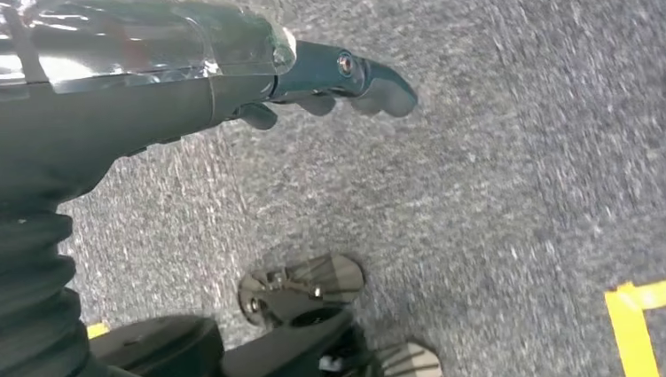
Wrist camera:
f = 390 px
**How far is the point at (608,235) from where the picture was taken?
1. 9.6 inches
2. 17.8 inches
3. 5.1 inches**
2. 17.8 inches

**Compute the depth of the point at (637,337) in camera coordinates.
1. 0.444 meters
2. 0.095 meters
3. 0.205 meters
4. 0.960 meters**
1. 0.444 meters

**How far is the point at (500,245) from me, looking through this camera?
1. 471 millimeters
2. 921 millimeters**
1. 471 millimeters

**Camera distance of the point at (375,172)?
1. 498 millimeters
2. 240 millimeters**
1. 498 millimeters

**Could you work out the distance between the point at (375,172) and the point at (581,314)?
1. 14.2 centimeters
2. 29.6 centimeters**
2. 29.6 centimeters

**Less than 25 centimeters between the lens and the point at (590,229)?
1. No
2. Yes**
1. No

